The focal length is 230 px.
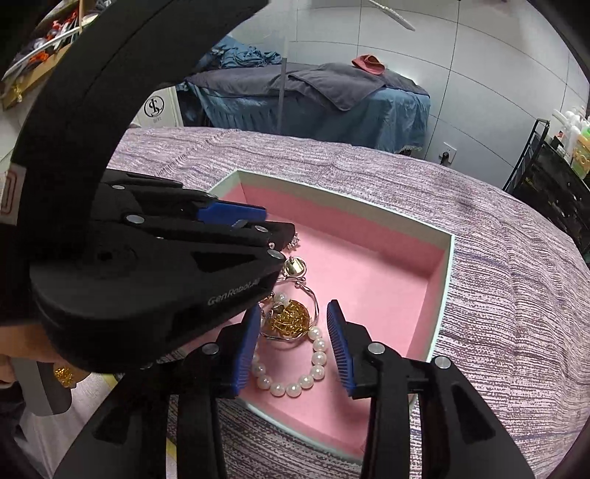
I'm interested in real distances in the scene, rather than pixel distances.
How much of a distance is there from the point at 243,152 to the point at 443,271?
309 mm

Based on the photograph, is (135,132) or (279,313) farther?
(135,132)

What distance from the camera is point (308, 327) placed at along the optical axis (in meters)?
0.14

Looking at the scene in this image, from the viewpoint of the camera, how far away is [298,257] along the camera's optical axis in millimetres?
188

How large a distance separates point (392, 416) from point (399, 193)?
0.23m

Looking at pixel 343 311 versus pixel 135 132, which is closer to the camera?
pixel 343 311

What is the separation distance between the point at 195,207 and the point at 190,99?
1.75 metres

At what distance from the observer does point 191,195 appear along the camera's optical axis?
0.12 m

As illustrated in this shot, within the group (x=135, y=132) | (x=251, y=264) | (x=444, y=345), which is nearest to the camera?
(x=251, y=264)

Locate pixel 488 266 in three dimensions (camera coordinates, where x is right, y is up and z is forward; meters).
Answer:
(0.183, -0.018, 0.155)

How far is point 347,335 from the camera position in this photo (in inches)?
3.52

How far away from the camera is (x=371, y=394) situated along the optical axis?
0.06 meters

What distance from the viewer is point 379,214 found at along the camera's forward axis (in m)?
0.15

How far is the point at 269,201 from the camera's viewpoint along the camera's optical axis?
210mm

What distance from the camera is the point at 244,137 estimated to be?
1.161 ft

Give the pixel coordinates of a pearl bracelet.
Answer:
[295,387]

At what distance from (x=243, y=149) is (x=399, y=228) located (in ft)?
0.89

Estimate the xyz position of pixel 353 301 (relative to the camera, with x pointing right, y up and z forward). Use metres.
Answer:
(0.043, -0.039, 0.159)
